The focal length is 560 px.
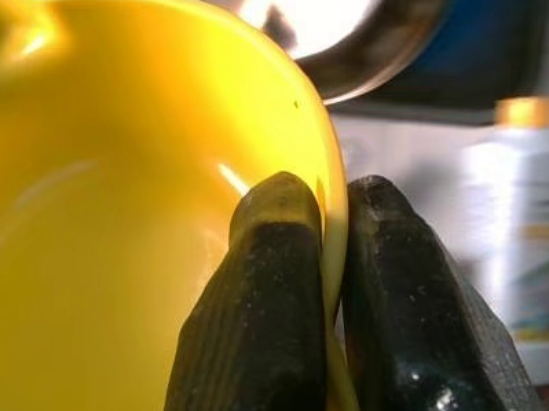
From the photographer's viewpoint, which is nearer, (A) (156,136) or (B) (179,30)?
(B) (179,30)

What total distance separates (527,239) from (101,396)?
368 mm

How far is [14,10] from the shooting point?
12.0 cm

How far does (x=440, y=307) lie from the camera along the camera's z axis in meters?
0.063

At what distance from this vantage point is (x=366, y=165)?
1.779ft

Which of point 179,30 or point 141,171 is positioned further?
point 141,171

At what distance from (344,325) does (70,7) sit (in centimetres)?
8.7

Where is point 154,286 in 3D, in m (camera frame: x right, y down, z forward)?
(-0.029, 0.019, 0.135)

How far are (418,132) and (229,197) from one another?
0.425 meters

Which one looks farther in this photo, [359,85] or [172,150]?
[359,85]

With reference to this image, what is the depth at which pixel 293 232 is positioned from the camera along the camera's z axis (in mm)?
72

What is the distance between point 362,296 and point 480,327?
0.046ft

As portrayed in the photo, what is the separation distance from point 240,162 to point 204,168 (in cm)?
1.1

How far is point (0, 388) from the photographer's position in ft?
0.465

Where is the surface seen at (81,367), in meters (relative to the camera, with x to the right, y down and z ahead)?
(-0.047, 0.039, 0.138)

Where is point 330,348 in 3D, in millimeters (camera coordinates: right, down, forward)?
(7, 18, 70)

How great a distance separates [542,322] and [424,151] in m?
0.181

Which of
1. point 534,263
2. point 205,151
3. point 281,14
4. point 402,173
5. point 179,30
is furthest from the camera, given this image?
point 402,173

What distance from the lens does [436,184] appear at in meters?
0.527

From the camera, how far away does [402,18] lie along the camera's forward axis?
0.442m

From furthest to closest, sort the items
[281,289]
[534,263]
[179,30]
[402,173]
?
1. [402,173]
2. [534,263]
3. [179,30]
4. [281,289]

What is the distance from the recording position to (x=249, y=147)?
122 millimetres

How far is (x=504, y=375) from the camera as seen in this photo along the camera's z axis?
60mm
